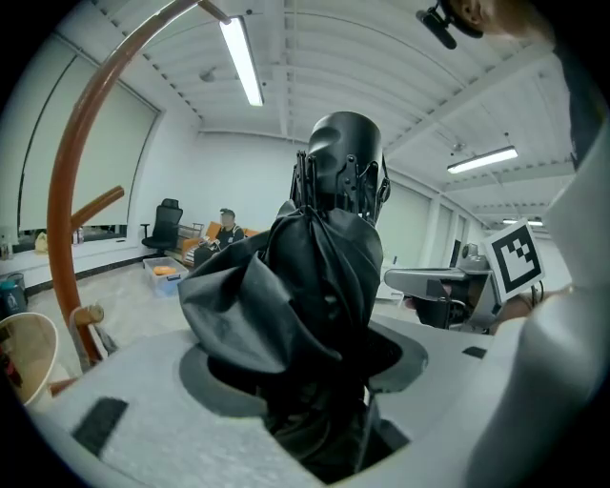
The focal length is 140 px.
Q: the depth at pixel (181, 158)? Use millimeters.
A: The depth is 2089mm.
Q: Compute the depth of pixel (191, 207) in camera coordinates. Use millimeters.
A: Its depth is about 2466mm.
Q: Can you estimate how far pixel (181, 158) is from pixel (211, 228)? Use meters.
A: Just about 1.587m.
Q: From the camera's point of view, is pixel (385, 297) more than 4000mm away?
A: no
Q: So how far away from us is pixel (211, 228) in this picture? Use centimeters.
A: 247.0cm or so.
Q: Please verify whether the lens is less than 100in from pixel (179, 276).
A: yes
